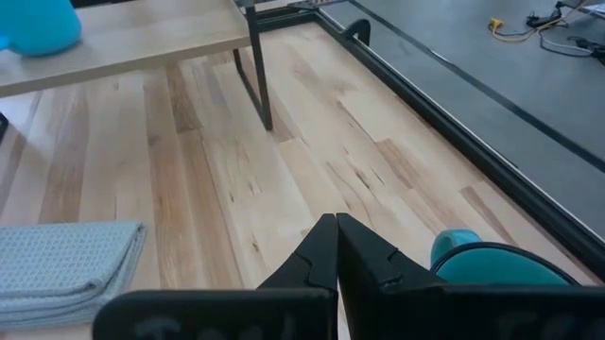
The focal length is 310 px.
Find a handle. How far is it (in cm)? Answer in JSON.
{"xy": [452, 237], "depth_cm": 25.1}
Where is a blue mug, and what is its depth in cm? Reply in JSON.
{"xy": [41, 26], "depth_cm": 32.5}
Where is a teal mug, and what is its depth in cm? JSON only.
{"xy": [471, 261], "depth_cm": 22.1}
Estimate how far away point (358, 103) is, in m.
0.50
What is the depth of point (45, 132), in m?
0.48
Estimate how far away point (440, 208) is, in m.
0.36
